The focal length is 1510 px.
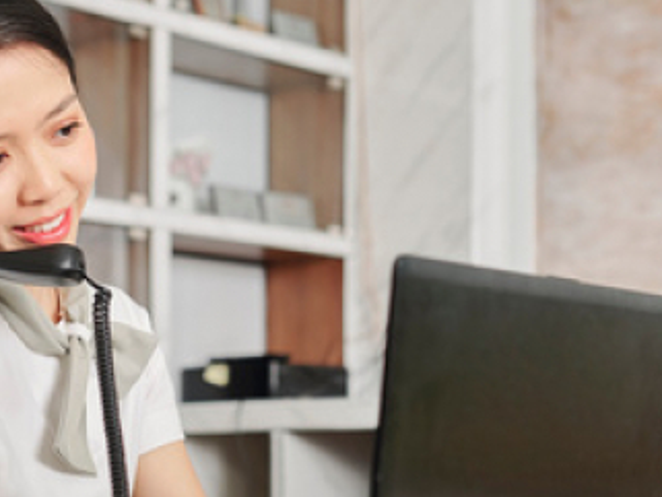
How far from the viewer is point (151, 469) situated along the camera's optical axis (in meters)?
1.69

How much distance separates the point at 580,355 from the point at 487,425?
12 cm

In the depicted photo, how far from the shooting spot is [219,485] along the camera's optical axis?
11.6ft

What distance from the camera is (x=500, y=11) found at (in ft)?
13.8

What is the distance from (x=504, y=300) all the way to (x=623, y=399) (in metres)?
0.20

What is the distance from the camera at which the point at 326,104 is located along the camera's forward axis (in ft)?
14.1

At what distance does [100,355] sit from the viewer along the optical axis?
1.36 m

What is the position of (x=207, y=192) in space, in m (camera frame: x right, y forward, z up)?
(-0.32, 3.94, 0.15)

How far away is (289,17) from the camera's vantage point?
4.26 meters

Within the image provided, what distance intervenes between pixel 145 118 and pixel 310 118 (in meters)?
0.72

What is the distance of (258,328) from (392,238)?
0.47 metres

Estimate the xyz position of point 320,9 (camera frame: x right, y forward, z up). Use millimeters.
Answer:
(-31, 4346, 682)

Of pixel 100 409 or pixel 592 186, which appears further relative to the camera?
pixel 592 186

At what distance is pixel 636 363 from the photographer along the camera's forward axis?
1.14 meters

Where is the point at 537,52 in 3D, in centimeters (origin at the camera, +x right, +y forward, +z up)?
(55, 414, 53)

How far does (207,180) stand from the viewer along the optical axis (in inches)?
159

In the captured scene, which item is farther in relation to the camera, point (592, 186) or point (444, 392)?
point (592, 186)

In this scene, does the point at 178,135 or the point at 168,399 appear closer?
the point at 168,399

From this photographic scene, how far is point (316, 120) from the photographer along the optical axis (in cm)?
431

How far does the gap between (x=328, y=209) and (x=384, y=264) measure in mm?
221

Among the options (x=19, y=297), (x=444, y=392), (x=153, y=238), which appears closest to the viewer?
(x=444, y=392)

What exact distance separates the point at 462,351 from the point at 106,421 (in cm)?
51

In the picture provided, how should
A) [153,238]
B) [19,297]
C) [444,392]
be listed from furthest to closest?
[153,238], [19,297], [444,392]
